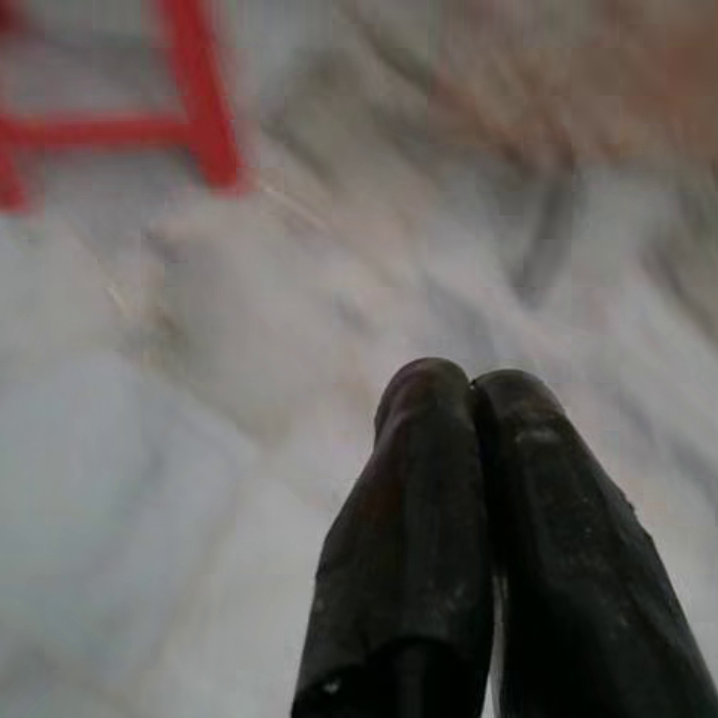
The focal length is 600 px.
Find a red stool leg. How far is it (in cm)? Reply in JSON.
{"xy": [207, 118], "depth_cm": 76.0}
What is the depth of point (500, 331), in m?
0.846
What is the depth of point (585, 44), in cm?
55.1
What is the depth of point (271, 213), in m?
0.862
